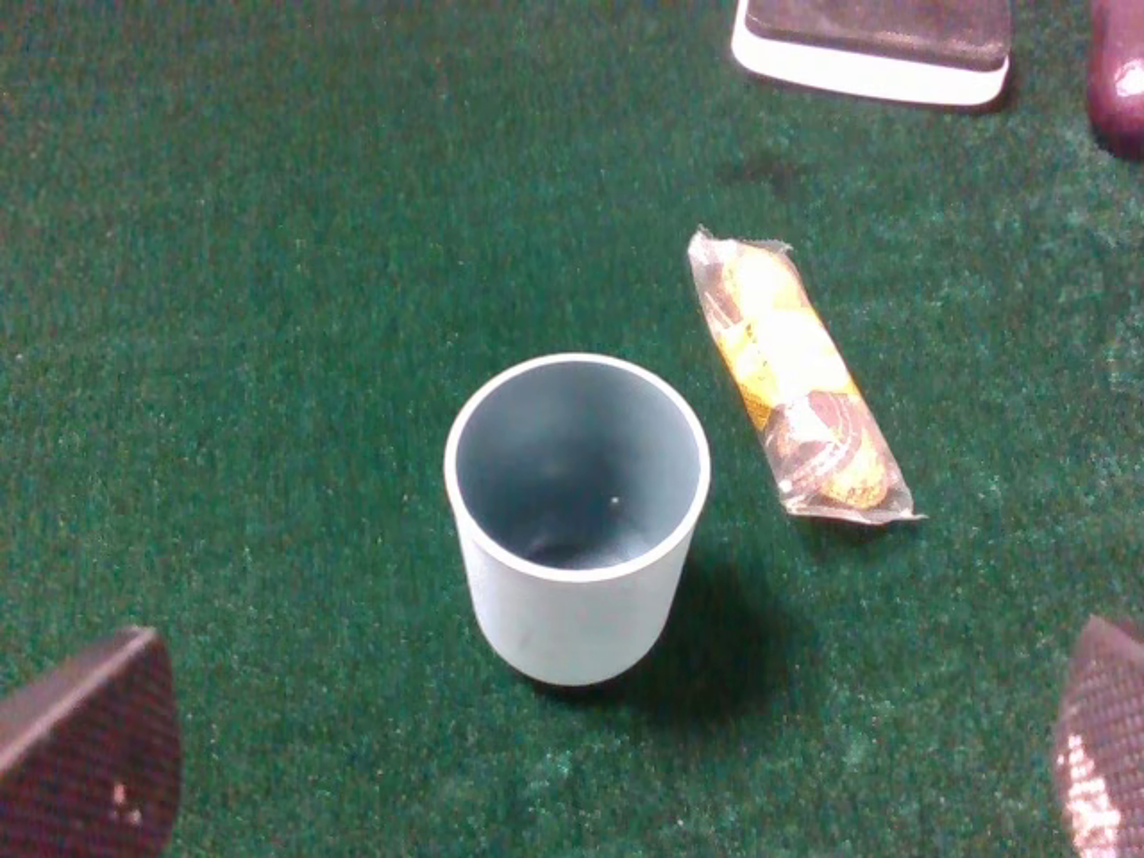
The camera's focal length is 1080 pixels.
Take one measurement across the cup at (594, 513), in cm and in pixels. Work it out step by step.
Real size ~ 6.8 cm
Edge pixels: (460, 545), (706, 488)
Apparent size = sqrt((706 - 460)**2 + (545 - 488)**2) = 253 px
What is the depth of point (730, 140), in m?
0.510
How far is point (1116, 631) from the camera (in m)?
0.115
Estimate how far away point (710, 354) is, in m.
0.445
